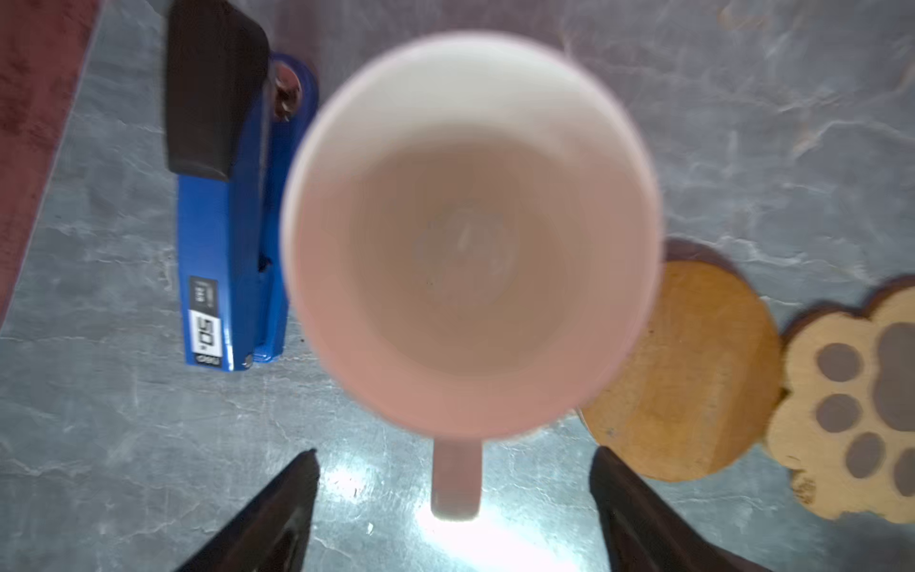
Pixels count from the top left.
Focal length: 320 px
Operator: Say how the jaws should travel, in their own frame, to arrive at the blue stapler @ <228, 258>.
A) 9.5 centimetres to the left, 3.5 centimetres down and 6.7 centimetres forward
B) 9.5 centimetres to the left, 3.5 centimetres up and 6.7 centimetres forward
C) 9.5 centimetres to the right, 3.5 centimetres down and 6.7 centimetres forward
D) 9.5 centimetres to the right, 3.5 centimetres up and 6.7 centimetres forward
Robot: B)
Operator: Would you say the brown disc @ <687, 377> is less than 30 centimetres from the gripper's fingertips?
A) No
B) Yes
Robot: B)
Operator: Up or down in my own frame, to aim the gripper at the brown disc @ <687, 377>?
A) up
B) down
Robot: B)
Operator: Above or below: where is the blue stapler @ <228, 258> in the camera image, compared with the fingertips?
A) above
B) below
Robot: A)
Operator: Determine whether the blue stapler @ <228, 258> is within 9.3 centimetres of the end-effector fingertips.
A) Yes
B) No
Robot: B)
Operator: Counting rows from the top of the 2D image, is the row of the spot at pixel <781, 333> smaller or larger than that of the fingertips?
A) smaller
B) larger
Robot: A)
